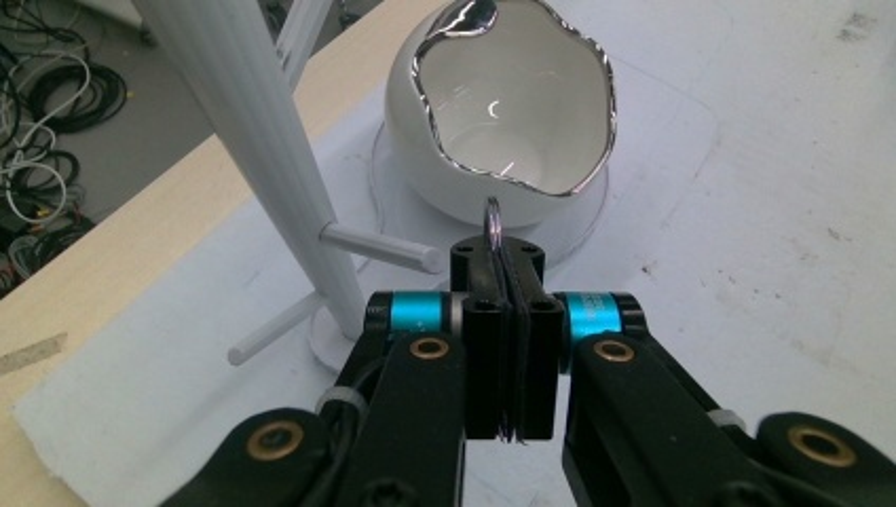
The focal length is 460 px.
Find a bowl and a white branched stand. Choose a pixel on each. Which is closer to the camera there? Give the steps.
Bowl: pixel (501, 102), depth ≈ 30.2 cm
White branched stand: pixel (241, 72), depth ≈ 9.2 cm
Compare the depths: 9.2 < 30.2
Closer to the camera: white branched stand
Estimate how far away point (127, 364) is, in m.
0.266
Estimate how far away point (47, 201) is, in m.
1.013
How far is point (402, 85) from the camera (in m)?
0.230
